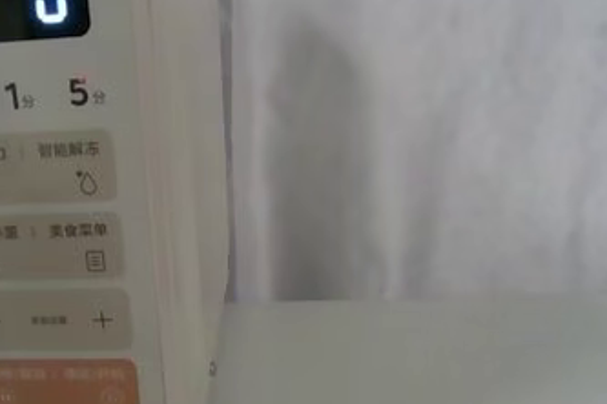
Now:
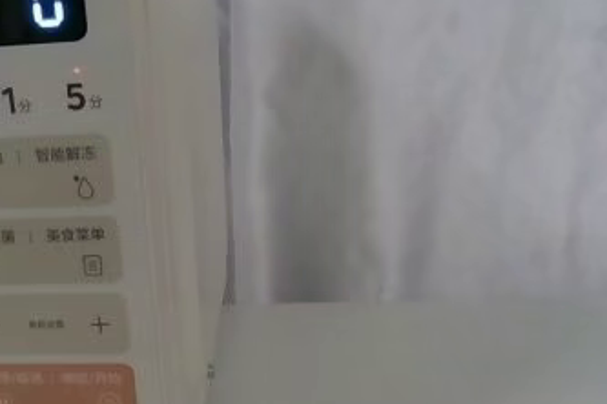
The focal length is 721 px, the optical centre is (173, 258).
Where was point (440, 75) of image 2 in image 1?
[441, 73]
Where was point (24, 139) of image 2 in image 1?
[27, 134]
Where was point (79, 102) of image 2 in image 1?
[82, 98]
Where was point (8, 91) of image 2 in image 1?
[11, 87]
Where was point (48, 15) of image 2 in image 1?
[51, 11]
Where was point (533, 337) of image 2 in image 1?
[534, 335]
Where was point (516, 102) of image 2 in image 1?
[518, 100]
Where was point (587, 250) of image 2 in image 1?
[589, 248]
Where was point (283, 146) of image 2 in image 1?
[285, 144]
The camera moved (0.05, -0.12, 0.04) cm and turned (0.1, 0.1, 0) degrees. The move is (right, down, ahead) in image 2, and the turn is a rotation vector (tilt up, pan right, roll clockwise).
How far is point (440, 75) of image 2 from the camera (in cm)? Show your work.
In image 1: (441, 73)
Lens distortion: small
Corrected for the turn = (441, 73) rotated by (-0.1, -0.1, 0) degrees = (439, 74)
Parallax in x = 439 - 440 = -1 px, too small to triangulate
Estimated depth ≈ 52.2 cm
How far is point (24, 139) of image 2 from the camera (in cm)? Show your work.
In image 1: (27, 134)
Lens distortion: small
Corrected for the turn = (27, 134) rotated by (-0.1, -0.1, 0) degrees = (26, 135)
Parallax in y = 135 - 139 = -4 px, too small to triangulate
Estimated depth ≈ 22.0 cm
